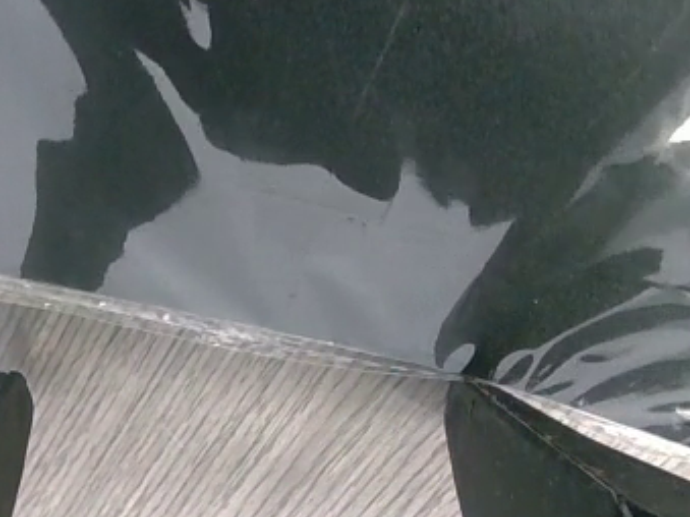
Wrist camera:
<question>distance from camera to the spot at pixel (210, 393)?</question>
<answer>Looks like 15.2 cm.</answer>
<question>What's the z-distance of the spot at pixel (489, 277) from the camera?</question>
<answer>13.7 cm or so.</answer>
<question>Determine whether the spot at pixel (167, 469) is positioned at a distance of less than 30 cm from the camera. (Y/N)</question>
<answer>Y</answer>
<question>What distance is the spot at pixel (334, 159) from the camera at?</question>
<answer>That's 12.6 cm.</answer>
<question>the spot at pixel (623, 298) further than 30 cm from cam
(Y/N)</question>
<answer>N</answer>
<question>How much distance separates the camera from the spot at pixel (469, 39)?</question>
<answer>Approximately 11.8 cm.</answer>
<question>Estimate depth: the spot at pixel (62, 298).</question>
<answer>About 14.1 cm from the camera.</answer>
